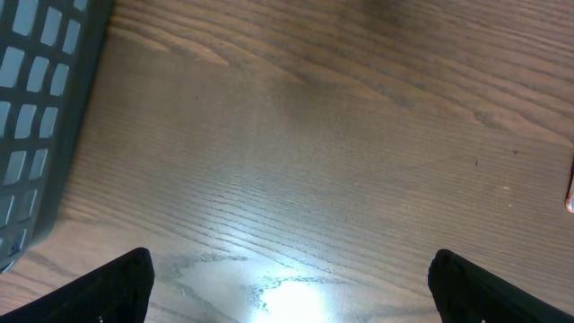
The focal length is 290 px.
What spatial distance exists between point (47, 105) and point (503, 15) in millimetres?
413

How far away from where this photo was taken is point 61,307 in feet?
0.198

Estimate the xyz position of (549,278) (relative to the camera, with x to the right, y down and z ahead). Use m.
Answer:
(0.263, 0.117, 0.291)

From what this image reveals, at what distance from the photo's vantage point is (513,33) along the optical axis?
0.275 meters

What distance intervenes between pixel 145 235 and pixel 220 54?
0.654 feet

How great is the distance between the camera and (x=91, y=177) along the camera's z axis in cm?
29.7

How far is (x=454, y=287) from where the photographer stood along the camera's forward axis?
8.0cm

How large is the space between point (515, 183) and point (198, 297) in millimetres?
342

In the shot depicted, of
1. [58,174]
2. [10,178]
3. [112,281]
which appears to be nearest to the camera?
[112,281]

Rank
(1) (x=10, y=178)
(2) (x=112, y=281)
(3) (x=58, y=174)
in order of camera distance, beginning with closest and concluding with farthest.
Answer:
(2) (x=112, y=281) < (1) (x=10, y=178) < (3) (x=58, y=174)

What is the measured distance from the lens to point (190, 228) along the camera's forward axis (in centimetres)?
29.8

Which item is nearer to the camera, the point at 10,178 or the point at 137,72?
the point at 10,178

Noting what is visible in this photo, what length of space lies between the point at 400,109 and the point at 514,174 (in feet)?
0.430

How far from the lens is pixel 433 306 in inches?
11.70

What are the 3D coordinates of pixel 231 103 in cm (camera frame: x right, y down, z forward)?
(-5.7, -5.8, 28.7)

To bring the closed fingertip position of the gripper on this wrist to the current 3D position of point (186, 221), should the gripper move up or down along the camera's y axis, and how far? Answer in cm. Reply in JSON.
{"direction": "down", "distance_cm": 2.6}

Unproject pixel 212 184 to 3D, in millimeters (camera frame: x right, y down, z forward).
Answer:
(-78, 22, 294)

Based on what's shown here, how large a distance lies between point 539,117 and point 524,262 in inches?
5.74

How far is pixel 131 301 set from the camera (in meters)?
0.085

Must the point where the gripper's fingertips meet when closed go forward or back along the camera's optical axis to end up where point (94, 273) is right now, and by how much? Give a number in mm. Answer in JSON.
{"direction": "back", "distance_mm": 21}

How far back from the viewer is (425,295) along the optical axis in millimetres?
297

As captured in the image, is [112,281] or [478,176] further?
[478,176]

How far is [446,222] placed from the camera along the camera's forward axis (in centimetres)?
29.1

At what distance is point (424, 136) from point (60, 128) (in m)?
0.340

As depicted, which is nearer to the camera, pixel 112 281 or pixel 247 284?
pixel 112 281

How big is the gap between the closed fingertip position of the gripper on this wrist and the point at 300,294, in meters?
0.230

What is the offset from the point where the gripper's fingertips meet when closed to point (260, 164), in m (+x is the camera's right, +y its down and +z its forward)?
(-0.028, -0.032, 0.196)
